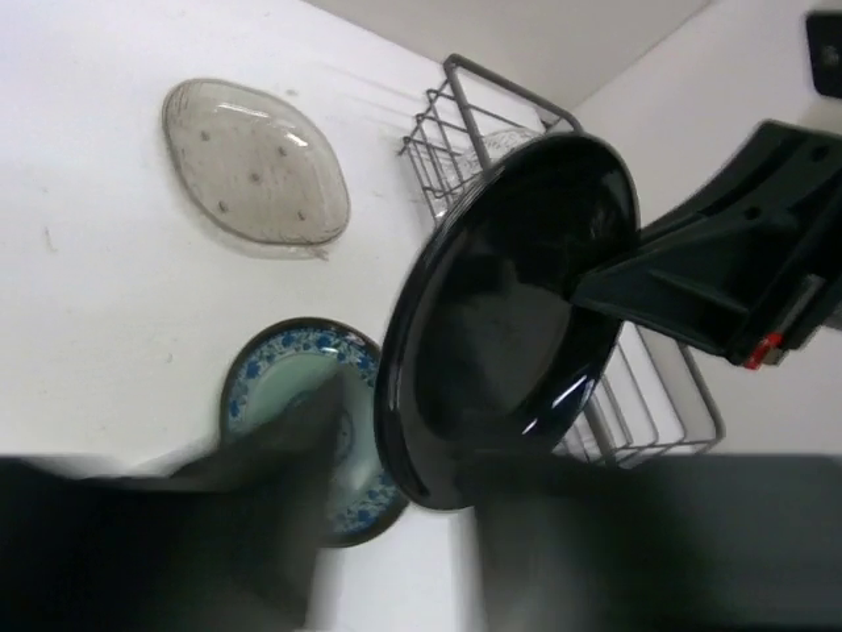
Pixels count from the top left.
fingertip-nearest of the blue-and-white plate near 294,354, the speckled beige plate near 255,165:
The blue-and-white plate.
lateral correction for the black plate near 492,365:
Right by 4 centimetres.
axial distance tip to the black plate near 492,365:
4 centimetres.
